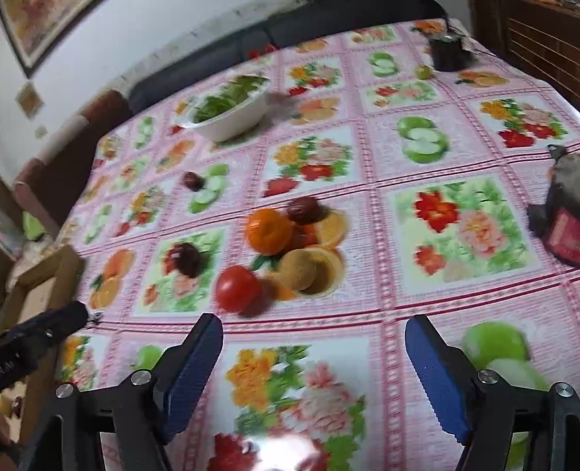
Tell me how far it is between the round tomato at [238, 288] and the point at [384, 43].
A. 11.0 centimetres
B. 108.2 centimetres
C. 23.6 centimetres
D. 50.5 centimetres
D
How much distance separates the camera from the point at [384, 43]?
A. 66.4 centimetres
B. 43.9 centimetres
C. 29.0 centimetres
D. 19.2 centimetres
B
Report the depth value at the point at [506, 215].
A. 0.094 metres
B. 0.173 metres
B
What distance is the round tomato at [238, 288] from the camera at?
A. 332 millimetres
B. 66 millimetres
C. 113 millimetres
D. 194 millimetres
D
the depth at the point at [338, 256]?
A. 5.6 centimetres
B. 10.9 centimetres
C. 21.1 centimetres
C
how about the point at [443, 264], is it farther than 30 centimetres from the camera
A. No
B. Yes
A
